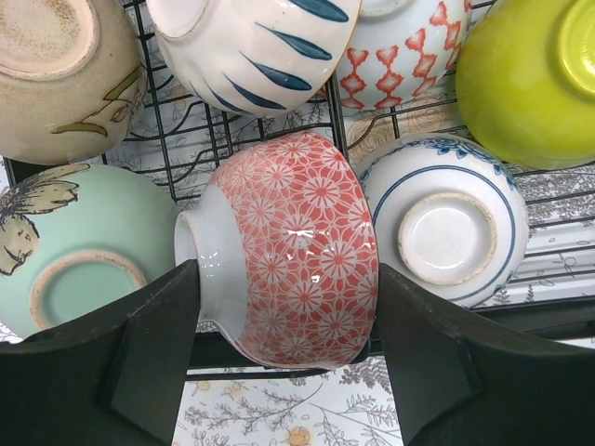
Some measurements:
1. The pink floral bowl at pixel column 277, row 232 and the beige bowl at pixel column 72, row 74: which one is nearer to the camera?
pink floral bowl
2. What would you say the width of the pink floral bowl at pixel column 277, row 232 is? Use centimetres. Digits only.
6.9
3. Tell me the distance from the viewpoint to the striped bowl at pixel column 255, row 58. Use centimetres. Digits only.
14.6
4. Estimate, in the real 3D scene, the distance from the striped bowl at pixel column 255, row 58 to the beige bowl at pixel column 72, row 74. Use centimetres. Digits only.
9.5
